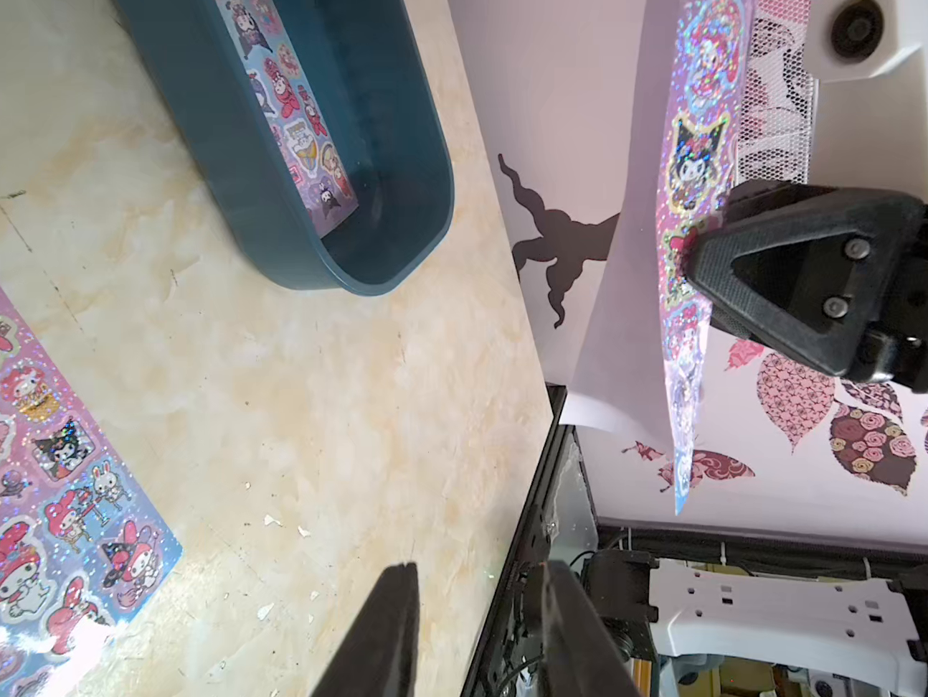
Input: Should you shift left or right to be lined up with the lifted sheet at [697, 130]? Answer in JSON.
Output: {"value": "right"}
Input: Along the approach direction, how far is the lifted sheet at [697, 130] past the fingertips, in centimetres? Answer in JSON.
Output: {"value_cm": 10}
